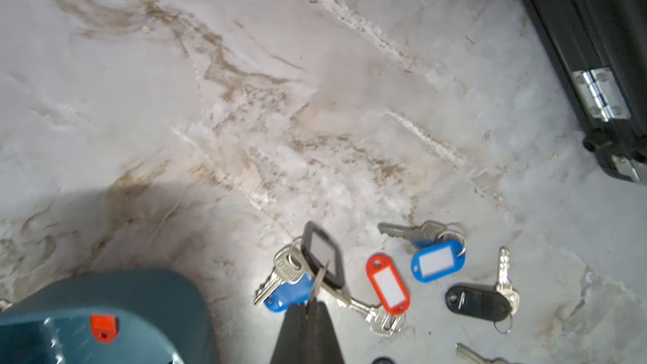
If the blue-tagged key seen at (293, 293) stays put and the orange-red tag seen at (99, 325) is nudged sideways toward it, is the orange-red tag seen at (99, 325) nudged right or left?
Answer:
right
If a grasp were aimed at the exact centre of this view, on which side of the gripper would the black-tagged key seen at (472, 300) be, right or left?
Answer:
right
Looking at the front of a transparency of this image, is the blue-tagged key seen at (293, 293) on the right or left of the black-tagged key seen at (472, 300)?
Answer:
left
Someone directly behind the camera, looking where it looks, wants to face the orange-red tag seen at (99, 325). Should they turn left or right?
Answer:
left
